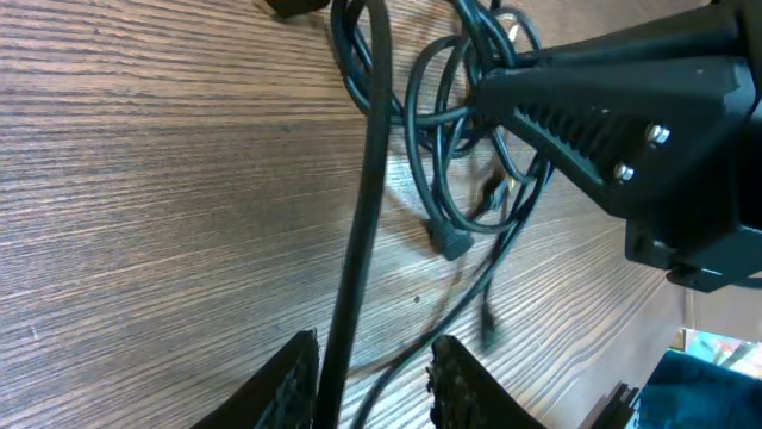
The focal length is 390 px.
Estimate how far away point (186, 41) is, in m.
0.134
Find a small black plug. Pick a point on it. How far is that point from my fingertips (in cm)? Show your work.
Where the fingertips would meet: at (377, 352), depth ≈ 9.5 cm
Small black plug: at (450, 240), depth ≈ 22.5 cm
Forward = object depth - fingertip depth = 22.5 - 9.5 = 13.0 cm
Right of the fingertips ≈ 4.1 cm
Down from the fingertips ≈ -2.0 cm
Total distance = √(forward² + right² + down²) = √(13.0² + 4.1² + (-2.0)²) = 13.8 cm
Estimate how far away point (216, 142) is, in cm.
14.3
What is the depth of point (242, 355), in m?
0.155
